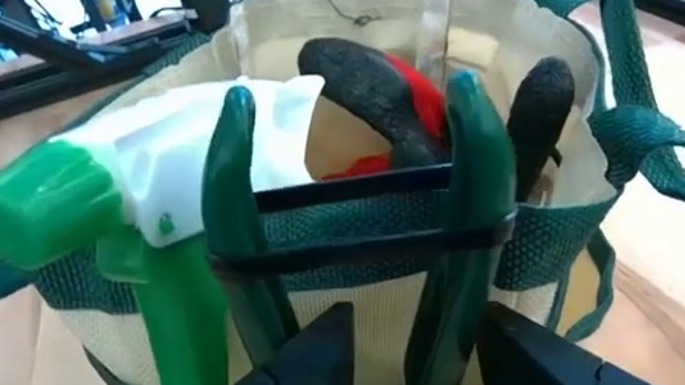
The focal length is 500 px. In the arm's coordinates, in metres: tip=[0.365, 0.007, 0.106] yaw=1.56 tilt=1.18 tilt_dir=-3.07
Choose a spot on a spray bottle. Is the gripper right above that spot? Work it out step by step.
Spray bottle: at (121, 232)
Going straight down, the gripper lands at: (425, 327)
Gap right in the image ≈ -0.042 m
Gap up in the image ≈ -0.009 m (measured parallel to the ground, though from here the point appears above the landing spot)
Image right, in the arm's axes = (cos(yaw), sin(yaw)) = (cos(1.56), sin(1.56)) = (0.011, 1.000)
Image up, in the arm's axes = (-sin(yaw), cos(yaw)) = (-1.000, 0.011)
Move = gap right * image right + gap up * image up = -0.042 * (0.011, 1.000) + (-0.009) * (-1.000, 0.011) = (0.009, -0.042) m
New position = tip + move = (0.365, 0.007) + (0.009, -0.042) = (0.374, -0.035) m
Length of the move = sqrt(0.009^2 + (-0.042)^2) = 0.043 m
Lined up (within 0.02 m)? 0.043 >= 0.02, so no
